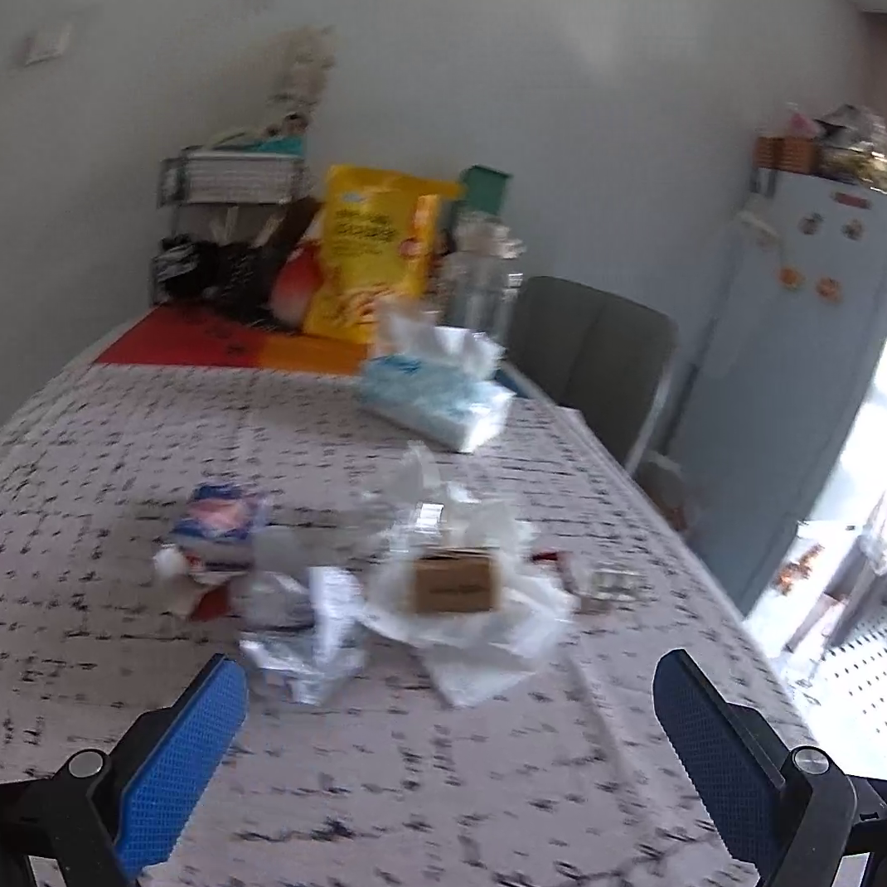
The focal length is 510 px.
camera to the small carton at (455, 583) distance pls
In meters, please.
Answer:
around 0.265 m
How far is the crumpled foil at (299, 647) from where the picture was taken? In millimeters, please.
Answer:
around 220 mm
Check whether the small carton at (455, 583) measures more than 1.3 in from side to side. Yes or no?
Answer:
yes
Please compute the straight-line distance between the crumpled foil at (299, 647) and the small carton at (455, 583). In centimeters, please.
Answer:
around 8.8 cm
